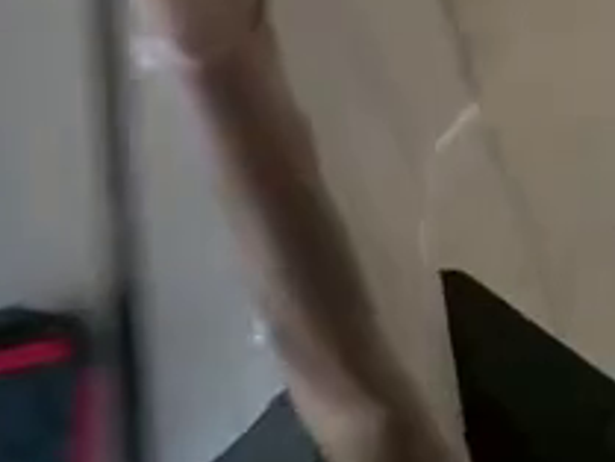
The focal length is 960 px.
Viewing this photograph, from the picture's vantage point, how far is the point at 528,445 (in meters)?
0.069

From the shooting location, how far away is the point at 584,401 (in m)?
0.072

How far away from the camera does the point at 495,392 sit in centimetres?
7.7

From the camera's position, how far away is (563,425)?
0.069m

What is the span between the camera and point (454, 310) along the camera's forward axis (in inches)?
3.67
